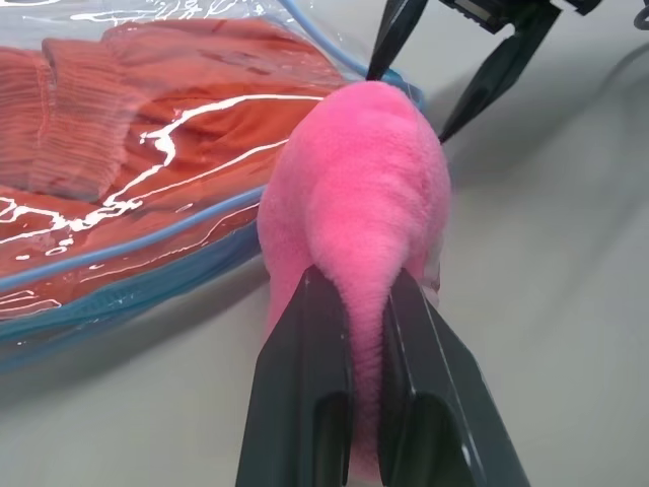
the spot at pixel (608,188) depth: 0.201 metres
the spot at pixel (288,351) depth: 0.063 metres
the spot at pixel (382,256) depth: 0.072 metres
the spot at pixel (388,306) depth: 0.068 metres
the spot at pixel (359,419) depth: 0.067 metres
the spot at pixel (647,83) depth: 0.249 metres
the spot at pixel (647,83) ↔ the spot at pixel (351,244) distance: 0.285 metres
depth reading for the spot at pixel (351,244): 0.073 metres
